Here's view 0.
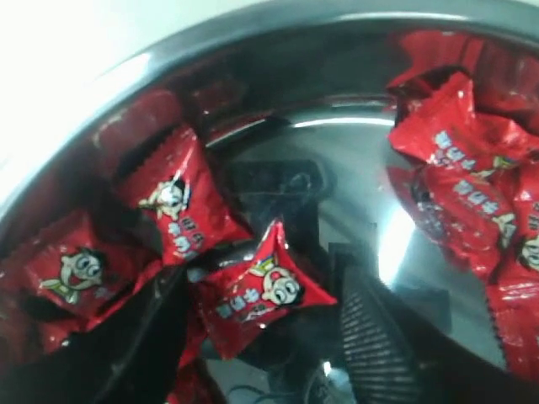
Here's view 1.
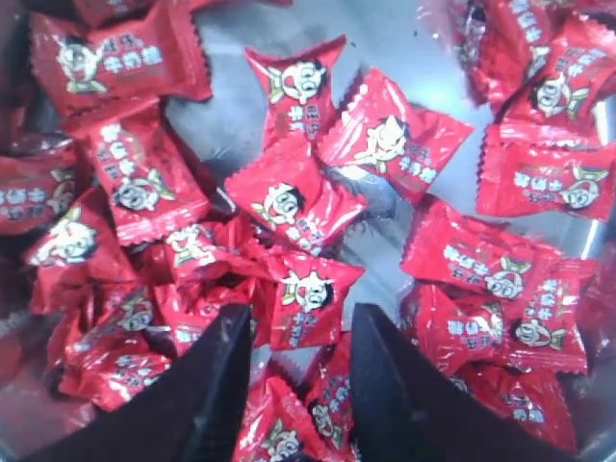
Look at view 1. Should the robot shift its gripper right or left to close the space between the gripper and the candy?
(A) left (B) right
(B)
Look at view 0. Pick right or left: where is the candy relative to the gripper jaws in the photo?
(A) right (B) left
(B)
